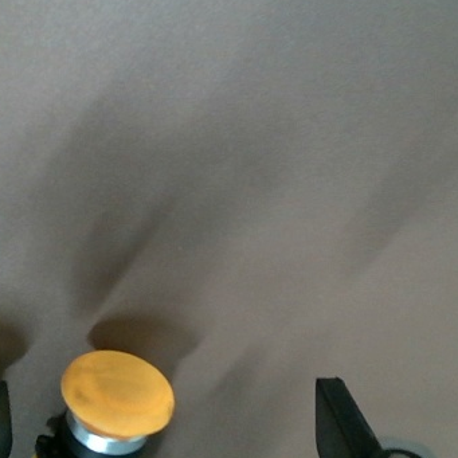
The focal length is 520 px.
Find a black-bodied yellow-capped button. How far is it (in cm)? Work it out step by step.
Pixel: (116, 392)
Opposite edges: (61, 379), (172, 411)
Apparent span = √((172 − 61)² + (411 − 379)²) = 116 px
Physical span ≈ 3.7 cm
Depth = focal length × physical span ÷ apparent span = 520 × 3.7 ÷ 116 = 16.6 cm
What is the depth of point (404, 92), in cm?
18.1
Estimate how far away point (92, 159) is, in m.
0.171
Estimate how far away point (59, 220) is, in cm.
17.4
